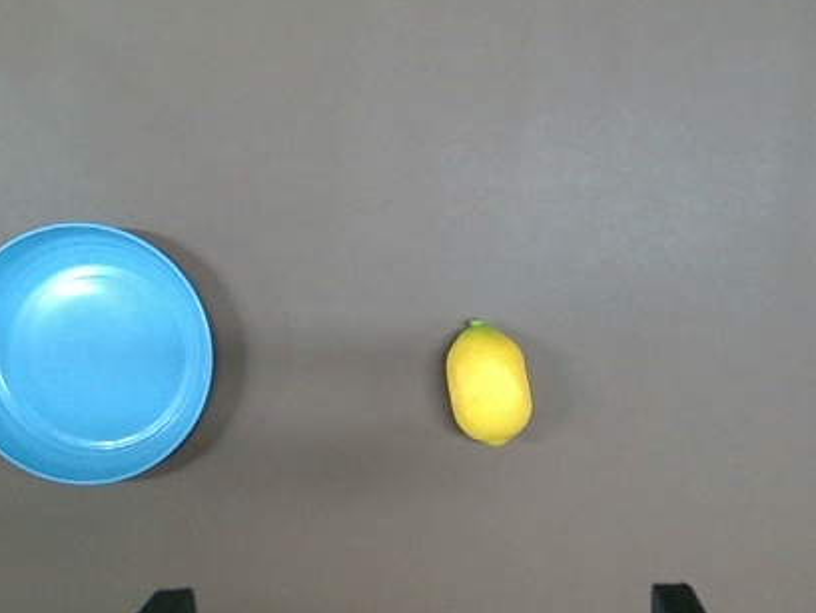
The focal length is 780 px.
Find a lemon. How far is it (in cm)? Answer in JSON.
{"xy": [487, 382], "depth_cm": 53.9}
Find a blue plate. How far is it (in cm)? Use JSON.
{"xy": [80, 332], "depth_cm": 59.1}
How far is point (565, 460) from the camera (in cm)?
60.8
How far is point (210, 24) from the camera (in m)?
0.59
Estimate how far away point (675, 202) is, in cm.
59.5
